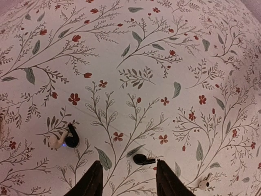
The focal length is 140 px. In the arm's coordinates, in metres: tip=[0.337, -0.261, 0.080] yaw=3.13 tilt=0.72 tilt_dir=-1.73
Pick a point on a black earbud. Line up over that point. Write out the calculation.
Black earbud: at (144, 160)
Spot straight below the gripper: (122, 151)
Gap right in the image: about 0.028 m
Gap up in the image: about -0.011 m
Image right, in the arm's axes = (cos(yaw), sin(yaw)) = (cos(3.13), sin(3.13)) = (-1.000, 0.012)
Image up, in the arm's axes = (-sin(yaw), cos(yaw)) = (-0.012, -1.000)
Move = gap right * image right + gap up * image up = 0.028 * (-1.000, 0.012) + (-0.011) * (-0.012, -1.000) = (-0.028, 0.011) m
New position = tip + move = (0.337, -0.261) + (-0.028, 0.011) = (0.309, -0.250) m
Length of the move = sqrt((-0.028)^2 + 0.011^2) = 0.030 m
Already lined up (within 0.02 m)? 0.030 >= 0.02, so no
